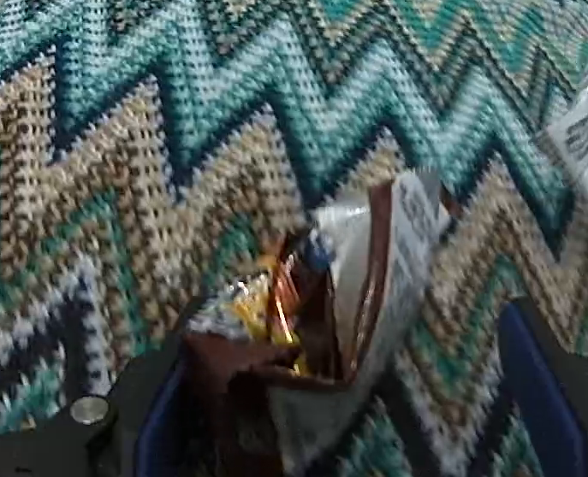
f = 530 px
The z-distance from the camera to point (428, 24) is 8.4 inches.
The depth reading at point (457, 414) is 5.0 inches.
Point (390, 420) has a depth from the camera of 4.8 inches.
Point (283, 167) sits 6.1 inches from the camera.
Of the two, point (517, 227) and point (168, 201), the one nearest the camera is point (168, 201).
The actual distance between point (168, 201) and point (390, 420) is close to 3.2 inches.
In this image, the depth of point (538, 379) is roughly 3.4 inches.
